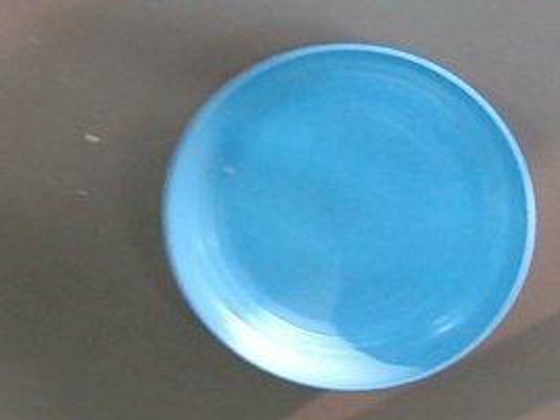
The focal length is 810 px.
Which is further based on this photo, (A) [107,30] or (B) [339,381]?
(B) [339,381]

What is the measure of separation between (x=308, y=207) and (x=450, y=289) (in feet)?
0.308

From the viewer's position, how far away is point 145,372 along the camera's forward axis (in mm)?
511

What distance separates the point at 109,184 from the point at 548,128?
0.818 ft

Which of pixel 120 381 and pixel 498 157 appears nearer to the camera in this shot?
pixel 498 157

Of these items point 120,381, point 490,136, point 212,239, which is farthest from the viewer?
point 120,381

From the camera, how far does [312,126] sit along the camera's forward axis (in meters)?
0.447

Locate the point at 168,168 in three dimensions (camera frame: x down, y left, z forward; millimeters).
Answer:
(-25, 65, 465)

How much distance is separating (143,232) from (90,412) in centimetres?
13.0

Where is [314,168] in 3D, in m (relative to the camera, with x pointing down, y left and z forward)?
(-0.024, -0.019, 0.456)

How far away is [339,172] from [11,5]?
0.673 ft

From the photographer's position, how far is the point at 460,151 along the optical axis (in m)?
0.444

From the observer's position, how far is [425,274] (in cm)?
47.1

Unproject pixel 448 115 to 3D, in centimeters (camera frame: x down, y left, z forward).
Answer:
(-5.1, -9.0, 43.6)

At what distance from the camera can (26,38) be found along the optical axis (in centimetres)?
44.4

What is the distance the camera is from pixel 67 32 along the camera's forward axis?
442 mm

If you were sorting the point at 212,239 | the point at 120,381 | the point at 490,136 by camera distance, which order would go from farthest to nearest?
the point at 120,381
the point at 212,239
the point at 490,136

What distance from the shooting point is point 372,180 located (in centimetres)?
45.6

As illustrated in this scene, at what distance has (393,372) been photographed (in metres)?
0.480

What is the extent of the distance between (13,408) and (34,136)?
0.184 meters

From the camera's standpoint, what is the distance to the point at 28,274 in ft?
1.615

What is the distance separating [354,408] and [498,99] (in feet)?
0.684

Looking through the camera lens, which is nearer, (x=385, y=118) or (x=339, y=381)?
(x=385, y=118)
